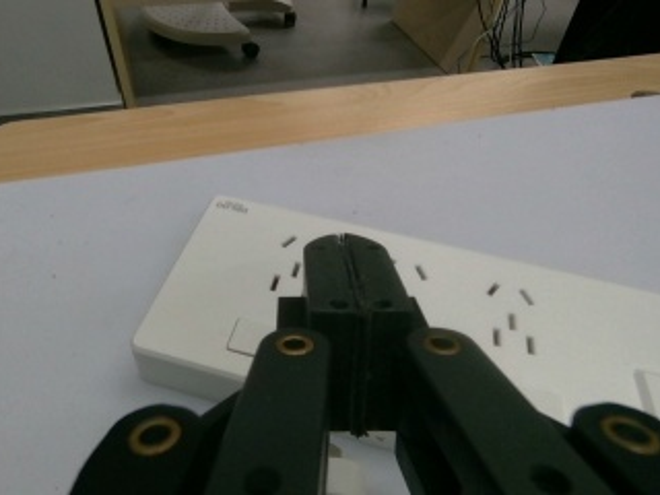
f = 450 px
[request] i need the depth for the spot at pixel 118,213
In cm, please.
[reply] 23 centimeters
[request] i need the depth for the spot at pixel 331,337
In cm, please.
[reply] 8 centimeters
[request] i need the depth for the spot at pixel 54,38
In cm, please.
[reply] 103 centimeters
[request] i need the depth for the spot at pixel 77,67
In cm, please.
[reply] 110 centimeters
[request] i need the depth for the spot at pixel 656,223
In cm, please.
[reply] 27 centimeters
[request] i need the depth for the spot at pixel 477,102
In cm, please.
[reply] 39 centimeters
